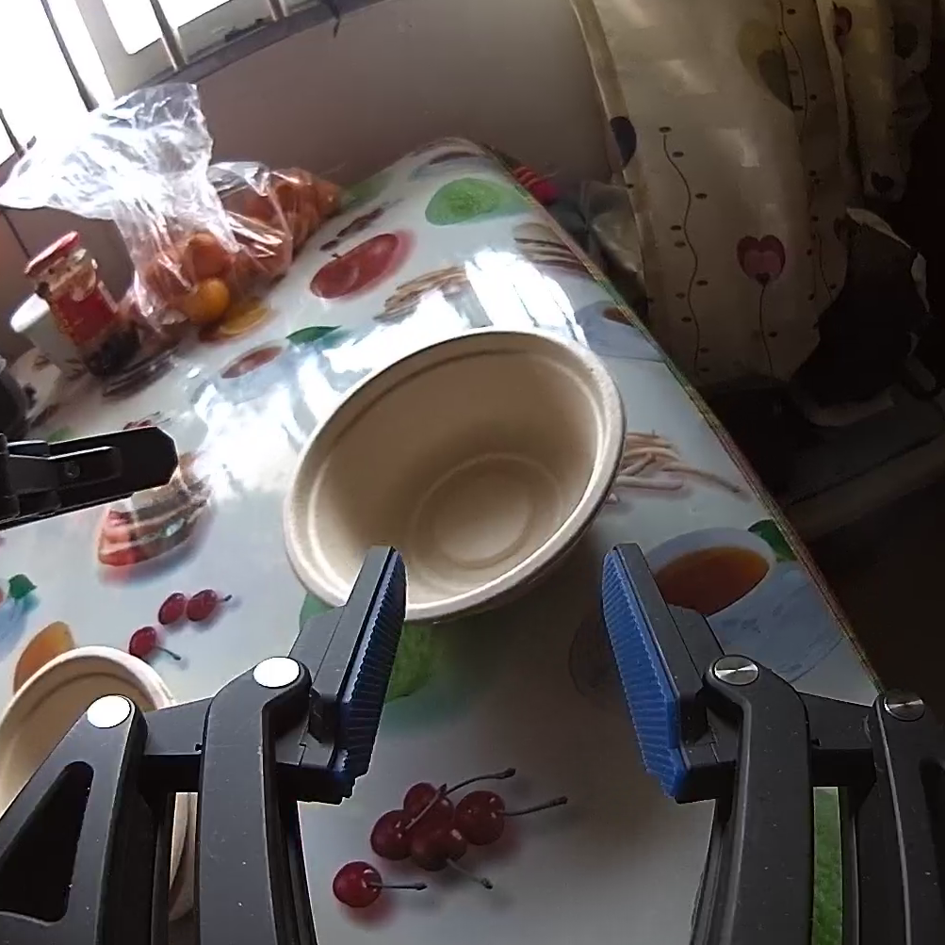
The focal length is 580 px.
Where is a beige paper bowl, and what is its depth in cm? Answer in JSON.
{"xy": [477, 456], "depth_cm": 25.4}
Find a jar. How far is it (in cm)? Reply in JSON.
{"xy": [63, 273], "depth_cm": 40.4}
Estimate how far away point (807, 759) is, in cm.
5.6
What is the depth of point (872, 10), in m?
0.455
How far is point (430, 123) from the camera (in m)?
0.635
